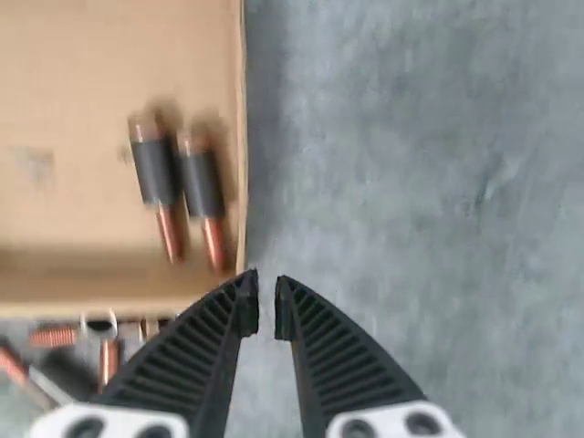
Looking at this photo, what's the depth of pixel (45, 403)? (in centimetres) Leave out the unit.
22.4

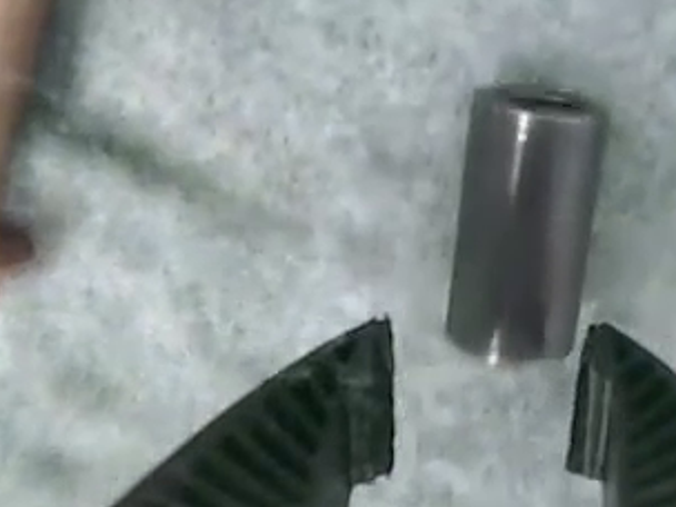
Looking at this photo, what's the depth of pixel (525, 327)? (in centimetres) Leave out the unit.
13.3

